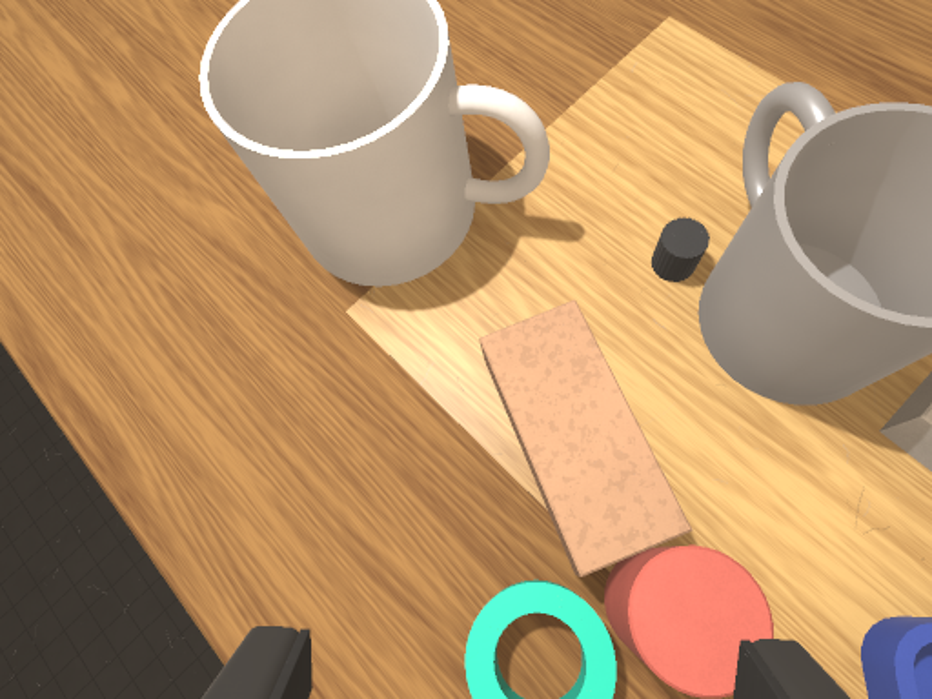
[request] The cylinder @ (687, 616), relative to the gripper: left side or right side? Tell me briefly.
[reply] From what I can see, right.
[request] Please tell me if, in the camera image, the end effector must shift up or down to be aimed at the cap @ (679, 250). Tell me briefly.
[reply] Up, in the camera frame.
[request] Camera view: pixel (437, 366) left or right of the gripper? Tell me briefly.
[reply] My answer: left.
[request] What left-right and up-down translation of the end effector aligns it with the mug @ (344, 93), leaving depth alone? Tell me briefly.
[reply] 2.8 inches left and 5.6 inches up.
[request] How would you describe where the mug @ (847, 233) is, relative to the fingers, on all three gripper axes? Tell me briefly.
[reply] The fingertips need to go 5.8 inches right, 3.0 inches up and 6.2 inches forward.
[request] End effector frame, image vertical: up or down toward pixel (437, 366)? Tell me briefly.
[reply] Move up in the image.
[request] From the jaws, how far left or right is the box @ (581, 439)? Tell me briefly.
[reply] That's 1.2 inches right.
[request] Is my end effector aligned on the roll of tape @ (550, 603) inside 1.1 inches?
[reply] No.
